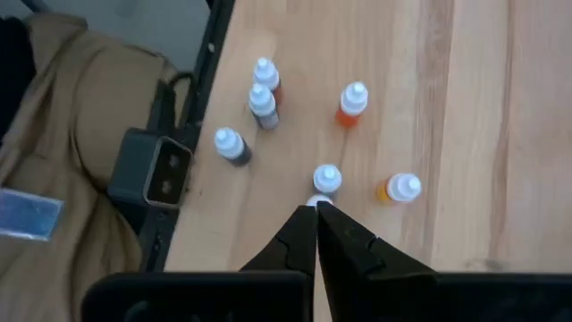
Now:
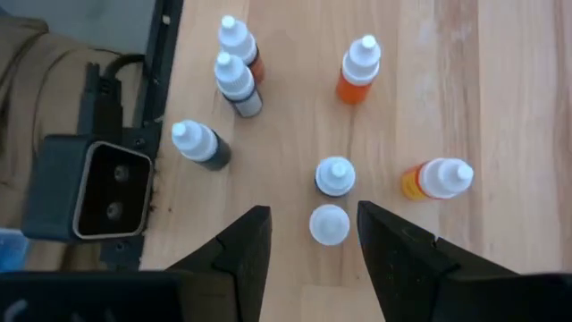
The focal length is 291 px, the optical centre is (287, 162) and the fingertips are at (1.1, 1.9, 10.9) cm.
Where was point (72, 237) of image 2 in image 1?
[143, 201]
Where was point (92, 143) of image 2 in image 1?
[159, 138]
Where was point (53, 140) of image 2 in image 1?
[134, 133]
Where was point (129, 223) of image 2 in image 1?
[173, 197]
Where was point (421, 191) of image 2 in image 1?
[387, 195]
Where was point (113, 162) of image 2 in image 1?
[169, 152]
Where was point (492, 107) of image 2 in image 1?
[451, 140]
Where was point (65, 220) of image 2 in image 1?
[140, 189]
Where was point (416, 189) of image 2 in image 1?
[384, 193]
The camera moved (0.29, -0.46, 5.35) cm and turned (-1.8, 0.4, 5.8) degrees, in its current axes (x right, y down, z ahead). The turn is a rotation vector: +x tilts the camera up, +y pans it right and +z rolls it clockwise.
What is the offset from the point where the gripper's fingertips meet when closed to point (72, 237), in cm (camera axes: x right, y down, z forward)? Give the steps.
In image 1: (143, 201)
Lens distortion: small
Without the rotation = (143, 201) rotated by (1.8, -0.4, -5.8) degrees = (145, 206)
Shift in x = 145 - 72 = 73 px
Pixels from centre = 145 - 287 = -142 px
Depth = (focal length * move right - pixels from centre * move ahead) / shift = (291 * 0.29 - (-142) * 5.35) / 73 = (84.39 - (-759.7)) / 73 = 844.09 / 73 = 11.6 cm
Right of the camera = (x - centre x) * depth / focal length = (72 - 287) * 11.6 / 291 = -8.6 cm
Down from the camera = (y - centre y) * depth / focal length = (237 - 162) * 11.6 / 291 = 3.0 cm
Offset = (right, down, depth) - fingertips = (-8.6, 3.0, 11.6) - (1.1, 1.9, 10.9) = (-9.7, 1.1, 0.7) cm
Between the fingers? no
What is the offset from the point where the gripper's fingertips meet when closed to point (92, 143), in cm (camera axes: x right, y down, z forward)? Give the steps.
In image 1: (159, 138)
Lens distortion: small
Without the rotation = (159, 138) rotated by (1.8, -0.4, -5.8) degrees = (154, 142)
Shift in x = 154 - 92 = 62 px
Pixels from centre = 154 - 287 = -133 px
Depth = (focal length * move right - pixels from centre * move ahead) / shift = (291 * 0.29 - (-133) * 5.35) / 62 = (84.39 - (-711.55)) / 62 = 795.94 / 62 = 12.8 cm
Right of the camera = (x - centre x) * depth / focal length = (92 - 287) * 12.8 / 291 = -8.6 cm
Down from the camera = (y - centre y) * depth / focal length = (143 - 162) * 12.8 / 291 = -0.8 cm
Offset = (right, down, depth) - fingertips = (-8.6, -0.8, 12.8) - (1.1, 1.9, 10.9) = (-9.7, -2.7, 1.9) cm
Between the fingers? no
